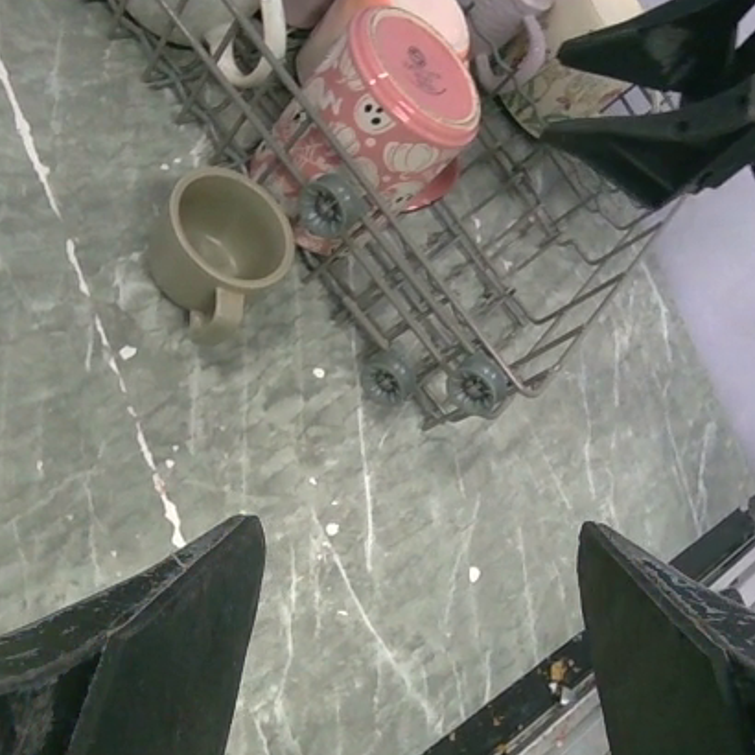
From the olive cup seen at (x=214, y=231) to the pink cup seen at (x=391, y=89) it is 12.2 cm.
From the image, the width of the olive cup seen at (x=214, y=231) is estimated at 7.7 cm.
